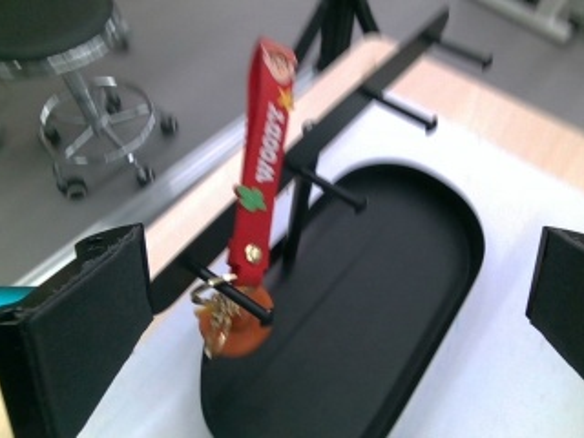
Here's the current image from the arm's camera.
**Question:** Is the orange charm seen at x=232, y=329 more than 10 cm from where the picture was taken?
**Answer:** Yes.

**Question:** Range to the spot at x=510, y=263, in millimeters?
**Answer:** The camera is 372 mm from the spot at x=510, y=263.

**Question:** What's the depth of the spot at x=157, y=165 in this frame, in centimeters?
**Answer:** About 122.1 cm.

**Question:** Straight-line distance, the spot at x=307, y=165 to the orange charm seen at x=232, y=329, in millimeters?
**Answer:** Roughly 93 mm.

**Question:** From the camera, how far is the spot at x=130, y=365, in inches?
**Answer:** The depth is 12.2 in.

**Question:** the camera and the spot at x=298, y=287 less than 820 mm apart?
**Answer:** Yes.

